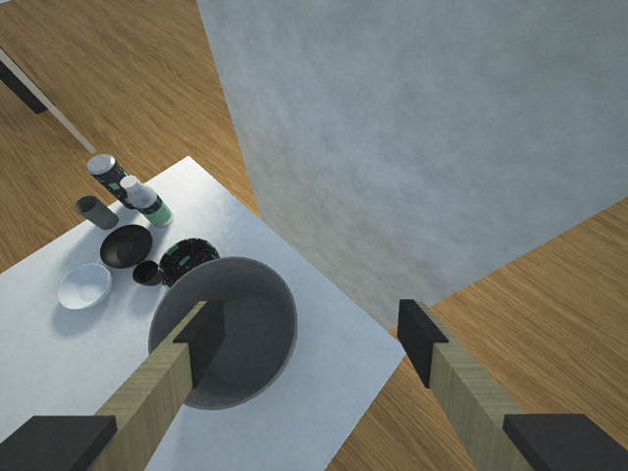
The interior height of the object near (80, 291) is 1.0 in.
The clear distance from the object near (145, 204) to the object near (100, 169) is 1.5 in.
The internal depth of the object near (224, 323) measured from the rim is 5.8 in.
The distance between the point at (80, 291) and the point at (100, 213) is 6.5 in.
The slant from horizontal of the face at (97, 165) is 1°.
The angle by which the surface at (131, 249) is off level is 0°.
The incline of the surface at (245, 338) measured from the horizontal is 0°.
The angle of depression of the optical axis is 62°.
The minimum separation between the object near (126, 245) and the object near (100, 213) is 1.4 in.
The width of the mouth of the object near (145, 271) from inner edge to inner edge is 1.8 in.
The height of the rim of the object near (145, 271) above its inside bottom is 1.2 in.
